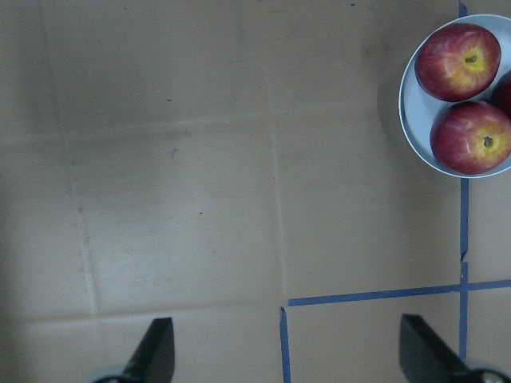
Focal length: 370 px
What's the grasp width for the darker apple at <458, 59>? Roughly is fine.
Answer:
I'd put it at 8 cm.
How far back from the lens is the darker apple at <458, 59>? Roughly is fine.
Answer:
The camera is 36 cm from the darker apple at <458, 59>.
